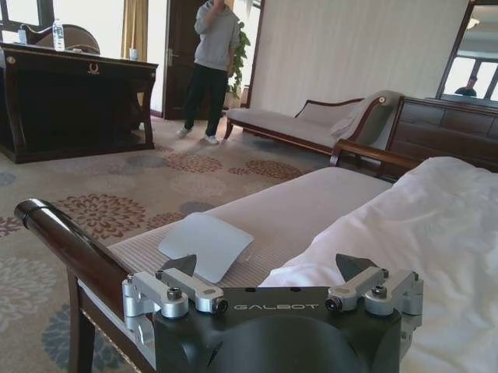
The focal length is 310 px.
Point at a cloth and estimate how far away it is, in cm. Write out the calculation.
Position in the image: (220, 38)
Opposite edges: (200, 35), (239, 35)
Apparent size = 239 - 200 = 39 px
Actual size ~ 42.4 cm
Depth = focal length * actual size / apparent size = 310 * 42.4 / 39 = 337.0 cm
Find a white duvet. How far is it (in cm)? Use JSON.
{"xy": [431, 225], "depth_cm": 66.3}
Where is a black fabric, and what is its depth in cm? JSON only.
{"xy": [206, 79], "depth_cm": 345.2}
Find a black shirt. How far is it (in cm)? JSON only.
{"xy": [464, 91], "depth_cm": 292.4}
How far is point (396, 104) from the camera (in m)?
2.88
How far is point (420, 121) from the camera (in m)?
2.81
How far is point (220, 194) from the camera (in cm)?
224.5
